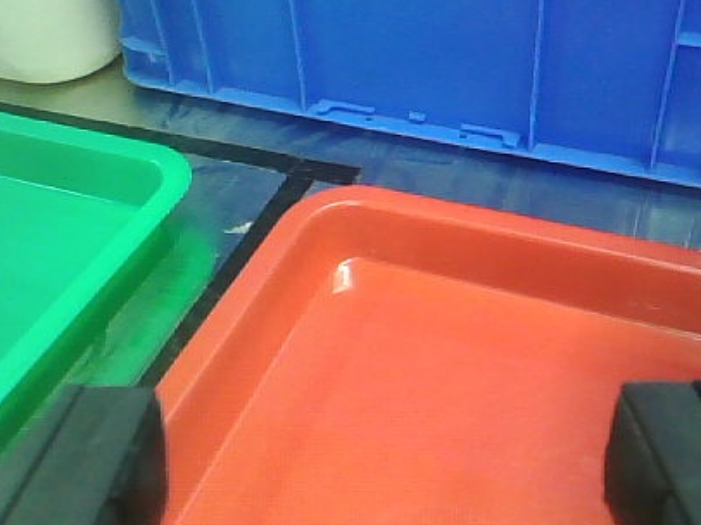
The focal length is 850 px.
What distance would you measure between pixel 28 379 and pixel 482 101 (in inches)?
10.51

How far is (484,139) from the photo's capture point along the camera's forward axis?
0.477m

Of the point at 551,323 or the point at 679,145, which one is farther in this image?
the point at 679,145

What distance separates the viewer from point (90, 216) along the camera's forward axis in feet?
1.523

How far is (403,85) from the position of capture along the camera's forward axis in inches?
18.87

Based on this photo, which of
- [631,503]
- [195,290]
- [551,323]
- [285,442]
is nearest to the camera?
[631,503]

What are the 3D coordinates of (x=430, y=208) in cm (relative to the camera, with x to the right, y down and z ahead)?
(3.8, -2.6, 40.0)

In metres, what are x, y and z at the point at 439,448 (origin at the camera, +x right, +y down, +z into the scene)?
(0.035, 0.073, 0.339)

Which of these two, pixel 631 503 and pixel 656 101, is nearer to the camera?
pixel 631 503

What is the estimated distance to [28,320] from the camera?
1.345ft

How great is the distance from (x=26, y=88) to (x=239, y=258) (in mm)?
236

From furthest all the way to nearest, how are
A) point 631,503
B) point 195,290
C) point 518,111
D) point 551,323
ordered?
point 518,111, point 195,290, point 551,323, point 631,503

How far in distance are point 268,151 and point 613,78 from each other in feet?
0.658

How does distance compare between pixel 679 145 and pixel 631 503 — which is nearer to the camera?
pixel 631 503

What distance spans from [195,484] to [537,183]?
9.42 inches

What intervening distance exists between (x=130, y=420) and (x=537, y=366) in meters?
0.284

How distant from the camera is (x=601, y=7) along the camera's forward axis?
400mm

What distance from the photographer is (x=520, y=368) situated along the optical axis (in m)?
0.365

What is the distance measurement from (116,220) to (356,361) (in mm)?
166

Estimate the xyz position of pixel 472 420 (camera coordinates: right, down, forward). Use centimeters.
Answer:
(4.9, 6.4, 34.8)

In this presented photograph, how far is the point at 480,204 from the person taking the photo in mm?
450

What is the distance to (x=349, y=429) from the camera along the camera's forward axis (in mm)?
350

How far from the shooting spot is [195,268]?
432 mm
